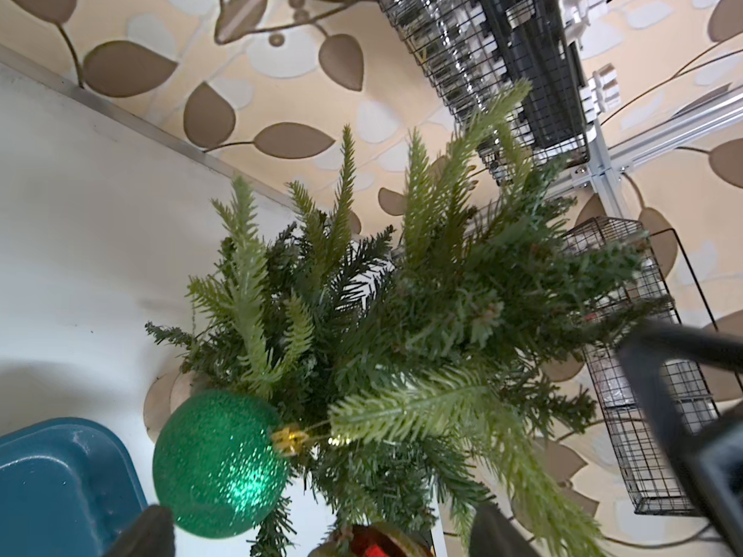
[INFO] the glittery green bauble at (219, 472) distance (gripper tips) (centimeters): 7
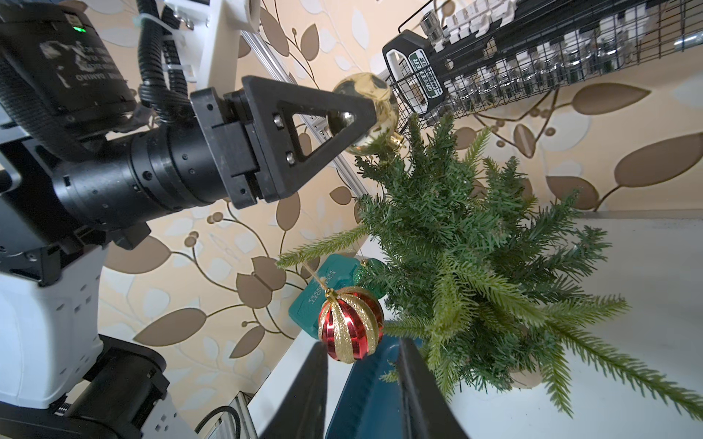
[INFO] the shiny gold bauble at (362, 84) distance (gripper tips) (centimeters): 16
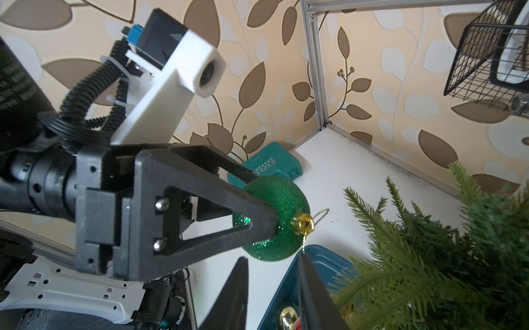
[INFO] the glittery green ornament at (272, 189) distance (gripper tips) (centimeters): 4
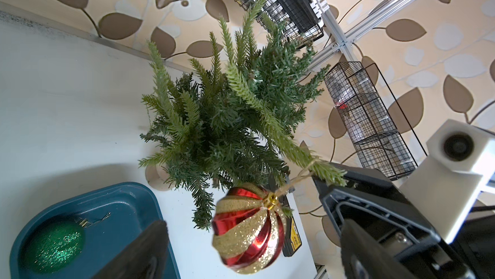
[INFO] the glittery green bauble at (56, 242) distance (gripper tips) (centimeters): 32
